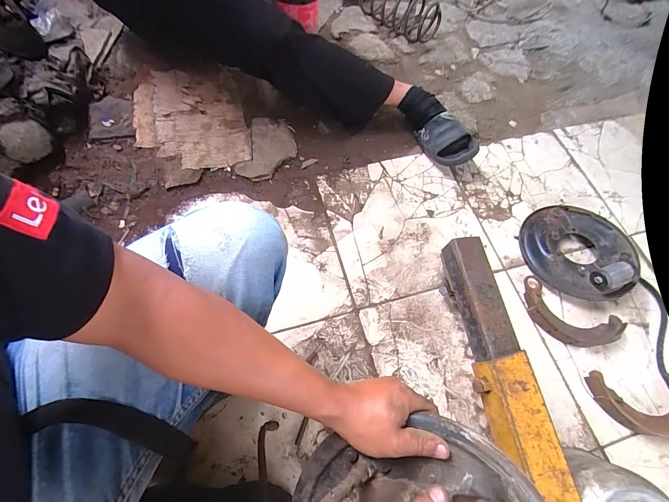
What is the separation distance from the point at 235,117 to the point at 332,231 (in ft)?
1.481

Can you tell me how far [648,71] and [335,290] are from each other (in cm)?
133.1

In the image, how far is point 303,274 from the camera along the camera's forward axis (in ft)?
2.386

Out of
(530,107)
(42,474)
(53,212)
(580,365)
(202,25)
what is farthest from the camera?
(530,107)

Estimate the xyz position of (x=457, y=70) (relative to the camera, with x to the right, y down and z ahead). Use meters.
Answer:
(0.422, -0.620, 1.039)

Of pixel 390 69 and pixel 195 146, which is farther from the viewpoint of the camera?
pixel 390 69

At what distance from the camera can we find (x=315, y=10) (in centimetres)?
85.3

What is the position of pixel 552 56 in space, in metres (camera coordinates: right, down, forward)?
(0.778, -0.697, 1.080)

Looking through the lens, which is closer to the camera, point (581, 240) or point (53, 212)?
point (53, 212)

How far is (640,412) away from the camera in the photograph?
2.080ft

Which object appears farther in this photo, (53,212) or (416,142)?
(416,142)

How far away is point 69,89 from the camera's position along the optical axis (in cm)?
76.2

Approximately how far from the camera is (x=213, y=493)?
503 millimetres

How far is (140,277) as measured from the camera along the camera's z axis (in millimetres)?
243

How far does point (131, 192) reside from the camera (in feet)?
2.478

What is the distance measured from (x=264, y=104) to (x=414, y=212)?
0.564 m

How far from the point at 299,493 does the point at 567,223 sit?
33.62 inches

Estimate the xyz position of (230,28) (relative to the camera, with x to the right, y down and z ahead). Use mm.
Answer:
(-257, -551, 748)

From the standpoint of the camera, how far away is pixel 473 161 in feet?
2.905

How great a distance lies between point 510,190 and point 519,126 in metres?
0.241

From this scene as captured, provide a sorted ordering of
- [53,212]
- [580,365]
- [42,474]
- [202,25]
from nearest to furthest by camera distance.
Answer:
[53,212] → [42,474] → [580,365] → [202,25]

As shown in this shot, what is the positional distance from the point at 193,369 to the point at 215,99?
0.848 metres

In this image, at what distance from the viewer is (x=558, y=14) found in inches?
44.85
